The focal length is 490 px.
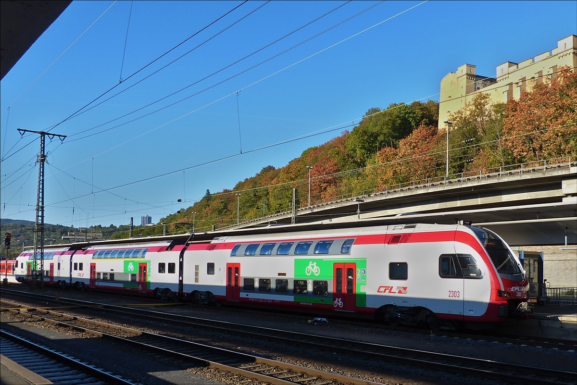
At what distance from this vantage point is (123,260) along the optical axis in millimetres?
35125

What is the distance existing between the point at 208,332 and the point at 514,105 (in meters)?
51.8

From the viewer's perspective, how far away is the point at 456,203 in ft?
173

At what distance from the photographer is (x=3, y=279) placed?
213 ft

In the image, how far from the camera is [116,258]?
1427 inches

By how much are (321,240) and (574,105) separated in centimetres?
4104

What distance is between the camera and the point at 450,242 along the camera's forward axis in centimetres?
1622

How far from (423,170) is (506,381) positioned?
193 ft

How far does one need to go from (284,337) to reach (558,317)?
8.84 metres

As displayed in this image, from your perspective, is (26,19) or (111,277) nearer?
(26,19)

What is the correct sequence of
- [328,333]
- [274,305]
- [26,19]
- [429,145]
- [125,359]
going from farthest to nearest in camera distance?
[429,145] > [274,305] > [328,333] > [125,359] > [26,19]

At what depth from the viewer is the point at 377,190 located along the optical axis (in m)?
68.8

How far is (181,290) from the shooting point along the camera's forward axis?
29.1 meters

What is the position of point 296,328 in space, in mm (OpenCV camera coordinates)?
(310, 4998, 18078)

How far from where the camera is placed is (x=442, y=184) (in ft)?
181

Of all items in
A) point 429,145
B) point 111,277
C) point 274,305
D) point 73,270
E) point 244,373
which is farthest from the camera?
point 429,145

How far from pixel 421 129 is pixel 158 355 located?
7157 cm

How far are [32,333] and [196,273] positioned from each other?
34.6ft

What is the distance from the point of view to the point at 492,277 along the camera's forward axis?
15.1 metres

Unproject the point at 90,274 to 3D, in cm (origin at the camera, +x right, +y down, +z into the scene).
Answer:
(-1621, 670, 4019)

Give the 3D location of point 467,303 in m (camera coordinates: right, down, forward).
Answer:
(5.61, 3.47, 15.41)

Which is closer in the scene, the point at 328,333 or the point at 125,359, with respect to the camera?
the point at 125,359

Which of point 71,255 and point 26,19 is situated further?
point 71,255
